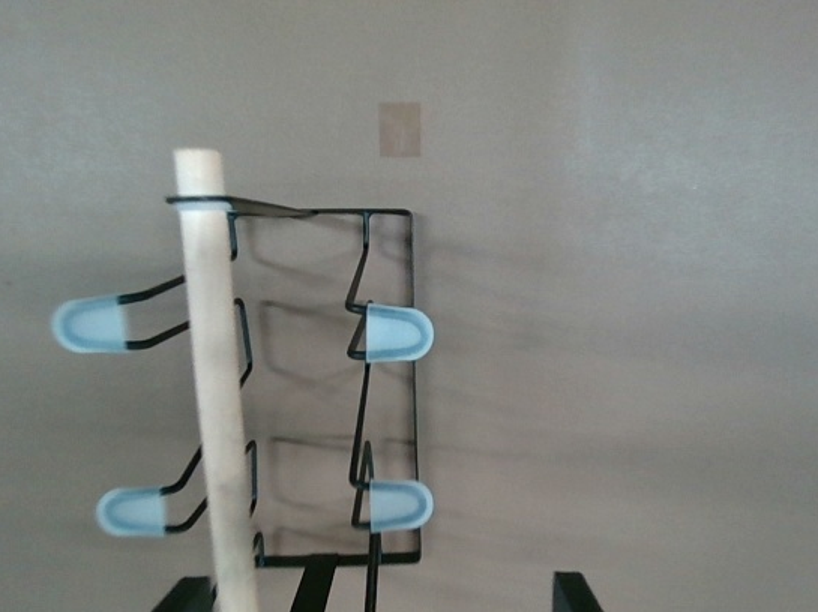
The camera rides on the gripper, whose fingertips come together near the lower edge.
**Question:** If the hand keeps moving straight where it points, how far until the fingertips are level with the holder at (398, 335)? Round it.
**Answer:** About 2 inches.

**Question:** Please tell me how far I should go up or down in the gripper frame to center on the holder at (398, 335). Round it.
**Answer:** Up by 3 inches.

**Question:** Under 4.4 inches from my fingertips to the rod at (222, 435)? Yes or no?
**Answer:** Yes.

